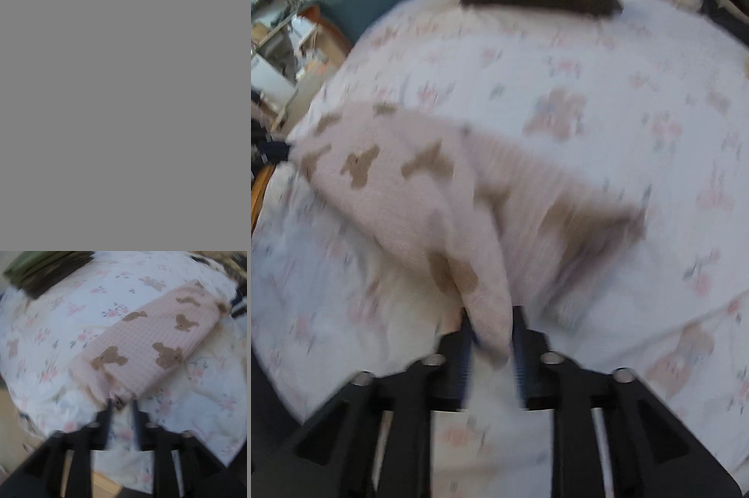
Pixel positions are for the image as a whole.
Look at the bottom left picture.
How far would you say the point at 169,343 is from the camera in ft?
0.559

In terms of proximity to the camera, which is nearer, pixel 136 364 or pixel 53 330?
pixel 136 364

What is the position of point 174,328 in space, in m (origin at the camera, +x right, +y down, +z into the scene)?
(0.088, -0.080, 0.177)

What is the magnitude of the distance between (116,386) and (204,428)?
0.589 feet

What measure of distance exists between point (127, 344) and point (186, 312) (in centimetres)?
14.1

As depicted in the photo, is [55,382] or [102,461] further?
[55,382]

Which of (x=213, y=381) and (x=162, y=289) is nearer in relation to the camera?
(x=213, y=381)

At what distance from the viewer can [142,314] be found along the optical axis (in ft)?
0.631

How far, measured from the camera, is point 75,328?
0.746ft

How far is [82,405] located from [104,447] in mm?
128

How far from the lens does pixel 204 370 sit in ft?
0.610

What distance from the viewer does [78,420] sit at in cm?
17.4

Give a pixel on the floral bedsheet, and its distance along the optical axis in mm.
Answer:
(48,331), 231 mm

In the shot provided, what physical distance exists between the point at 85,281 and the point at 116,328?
0.805 feet

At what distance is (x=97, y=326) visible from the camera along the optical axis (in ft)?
0.737

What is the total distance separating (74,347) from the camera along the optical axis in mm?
216

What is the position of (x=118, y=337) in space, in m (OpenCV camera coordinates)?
(-0.008, -0.060, 0.185)

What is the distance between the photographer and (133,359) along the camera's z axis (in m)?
0.171
